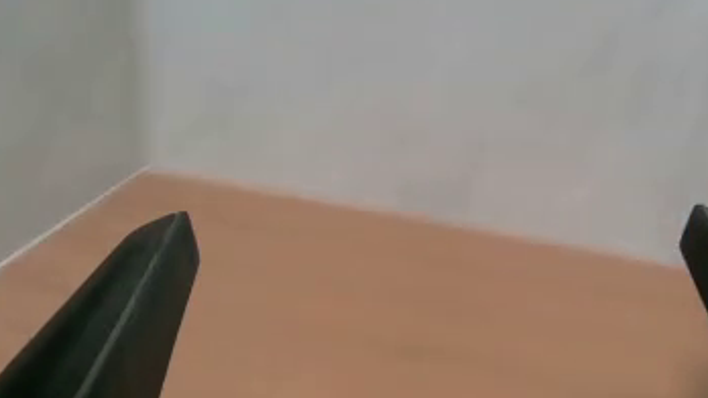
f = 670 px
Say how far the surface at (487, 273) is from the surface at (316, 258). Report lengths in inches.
8.6 in
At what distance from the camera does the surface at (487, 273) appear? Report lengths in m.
0.839 m
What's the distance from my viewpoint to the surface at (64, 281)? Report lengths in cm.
74.1 cm
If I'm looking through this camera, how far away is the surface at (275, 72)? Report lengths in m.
0.960 m
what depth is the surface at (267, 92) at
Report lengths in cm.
97.7 cm
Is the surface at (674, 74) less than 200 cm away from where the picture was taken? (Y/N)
Y
